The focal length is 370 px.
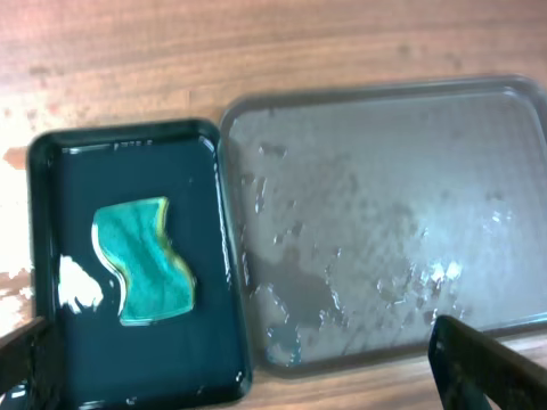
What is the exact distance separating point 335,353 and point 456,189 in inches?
9.00

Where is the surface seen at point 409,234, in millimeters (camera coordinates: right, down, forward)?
(148, 32, 415)

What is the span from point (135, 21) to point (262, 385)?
42.0cm

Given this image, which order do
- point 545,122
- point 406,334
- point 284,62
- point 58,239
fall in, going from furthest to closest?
point 545,122
point 284,62
point 406,334
point 58,239

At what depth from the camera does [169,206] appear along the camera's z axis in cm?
37.6

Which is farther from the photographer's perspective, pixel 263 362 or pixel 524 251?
pixel 524 251

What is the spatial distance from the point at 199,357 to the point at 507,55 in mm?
514

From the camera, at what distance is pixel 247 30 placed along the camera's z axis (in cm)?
43.3

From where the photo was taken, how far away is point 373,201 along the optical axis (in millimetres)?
415

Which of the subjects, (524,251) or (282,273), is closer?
(282,273)

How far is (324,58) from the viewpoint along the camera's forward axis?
442 mm

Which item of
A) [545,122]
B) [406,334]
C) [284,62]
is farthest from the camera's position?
[545,122]

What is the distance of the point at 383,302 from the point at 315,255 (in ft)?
0.285

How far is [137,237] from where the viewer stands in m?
0.339

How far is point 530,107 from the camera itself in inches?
18.51

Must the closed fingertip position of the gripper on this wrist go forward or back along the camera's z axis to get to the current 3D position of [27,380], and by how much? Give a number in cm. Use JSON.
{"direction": "back", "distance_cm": 1.7}

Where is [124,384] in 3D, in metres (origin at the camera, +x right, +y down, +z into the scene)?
(-0.141, 0.171, 0.340)

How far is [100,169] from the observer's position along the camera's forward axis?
1.217ft

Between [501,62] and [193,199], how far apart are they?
420mm

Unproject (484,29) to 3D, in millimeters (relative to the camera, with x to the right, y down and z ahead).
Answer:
(267, -224, 486)

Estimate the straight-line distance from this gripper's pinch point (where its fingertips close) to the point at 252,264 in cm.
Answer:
28.8

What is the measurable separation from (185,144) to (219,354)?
218 millimetres

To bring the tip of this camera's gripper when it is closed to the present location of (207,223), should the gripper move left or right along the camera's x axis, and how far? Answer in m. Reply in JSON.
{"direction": "left", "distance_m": 0.060}

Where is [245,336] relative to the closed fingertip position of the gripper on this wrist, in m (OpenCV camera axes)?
(-0.019, 0.093, 0.260)

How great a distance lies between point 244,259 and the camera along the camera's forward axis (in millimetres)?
381

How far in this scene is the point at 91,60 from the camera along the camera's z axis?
0.396 m
